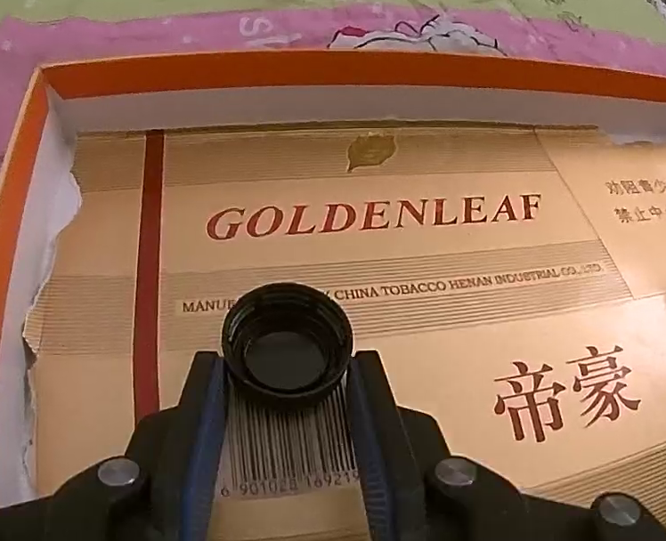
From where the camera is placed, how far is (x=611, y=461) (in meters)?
0.131

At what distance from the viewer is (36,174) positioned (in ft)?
0.466

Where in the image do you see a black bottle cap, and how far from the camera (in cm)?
(288, 342), 13.1 cm

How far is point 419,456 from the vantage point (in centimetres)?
8.8

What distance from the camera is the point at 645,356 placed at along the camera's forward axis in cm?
15.0

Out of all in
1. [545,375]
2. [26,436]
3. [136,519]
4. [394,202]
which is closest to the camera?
[136,519]

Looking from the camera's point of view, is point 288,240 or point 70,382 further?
point 288,240

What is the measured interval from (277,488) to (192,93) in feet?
0.403

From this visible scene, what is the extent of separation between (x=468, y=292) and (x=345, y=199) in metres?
0.048

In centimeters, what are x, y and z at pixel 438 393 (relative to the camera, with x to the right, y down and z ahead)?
(2.7, 3.1, 13.5)

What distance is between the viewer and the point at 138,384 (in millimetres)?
122

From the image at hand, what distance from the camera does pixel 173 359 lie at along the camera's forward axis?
0.127 metres

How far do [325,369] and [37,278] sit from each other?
0.271 feet

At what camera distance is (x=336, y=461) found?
0.122 m

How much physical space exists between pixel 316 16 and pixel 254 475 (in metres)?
0.204

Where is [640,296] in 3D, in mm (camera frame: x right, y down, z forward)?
(103, 11, 163)

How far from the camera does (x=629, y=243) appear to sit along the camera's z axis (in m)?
0.177

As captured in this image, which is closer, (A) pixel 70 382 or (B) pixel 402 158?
(A) pixel 70 382
